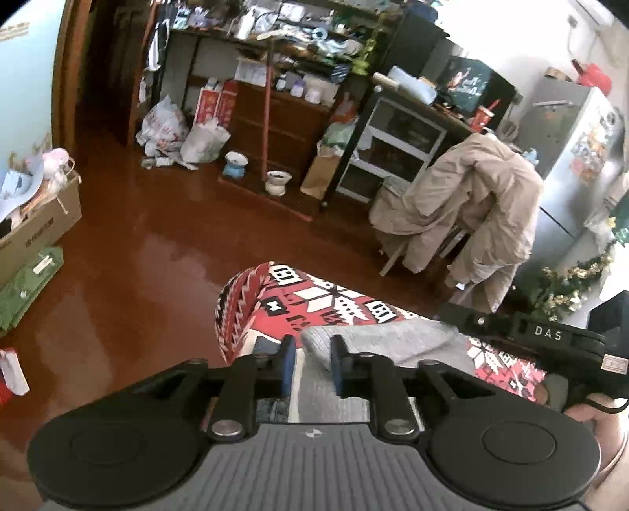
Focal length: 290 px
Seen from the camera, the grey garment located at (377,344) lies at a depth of 0.183 m.
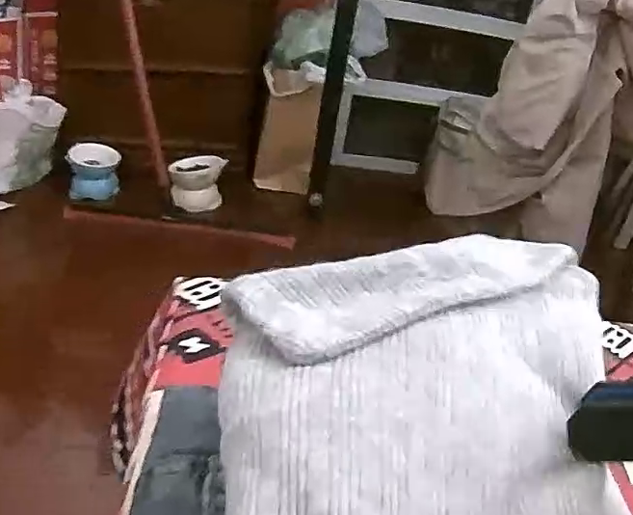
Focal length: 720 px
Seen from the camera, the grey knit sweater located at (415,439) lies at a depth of 0.185 m.
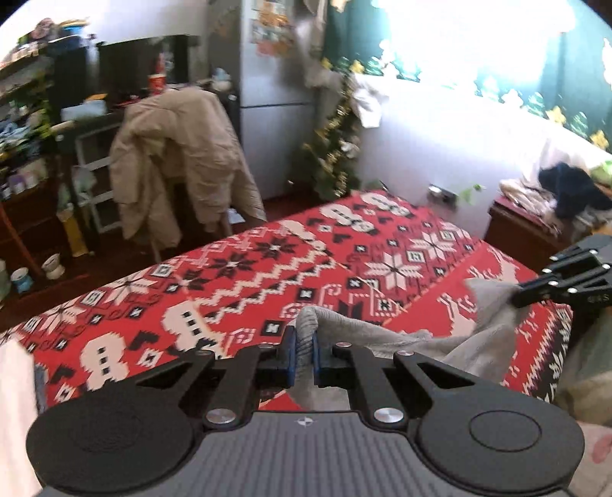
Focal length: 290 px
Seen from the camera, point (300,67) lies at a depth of 1.374 m.
